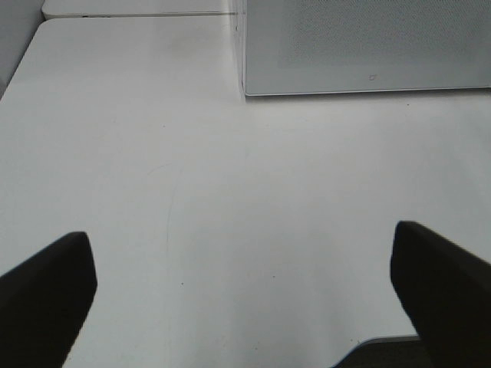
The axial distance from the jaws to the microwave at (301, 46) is 40.8 cm.
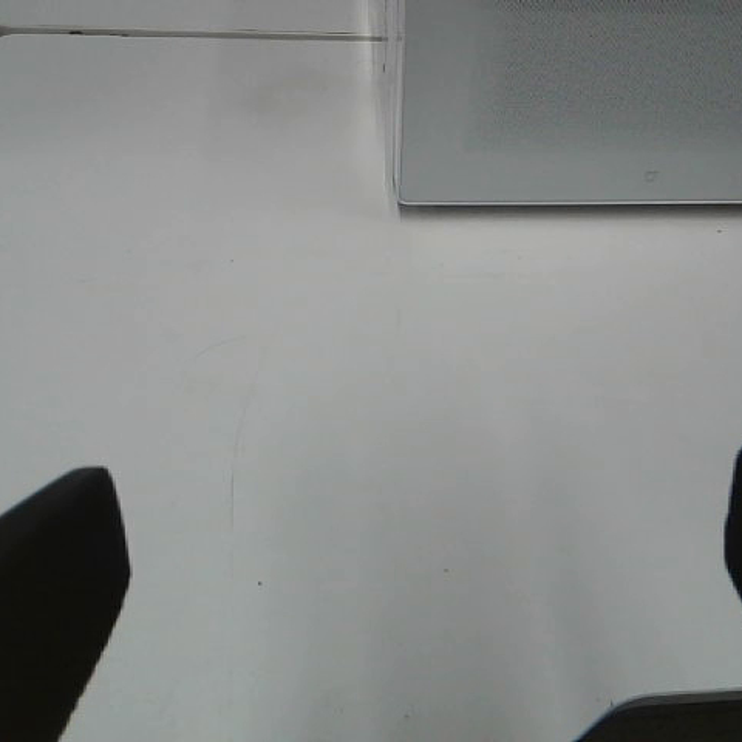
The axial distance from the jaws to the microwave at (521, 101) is 41.4 cm.
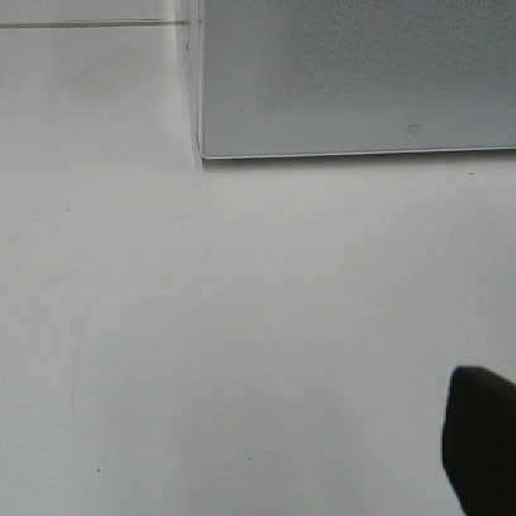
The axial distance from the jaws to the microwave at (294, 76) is 40.8 cm.
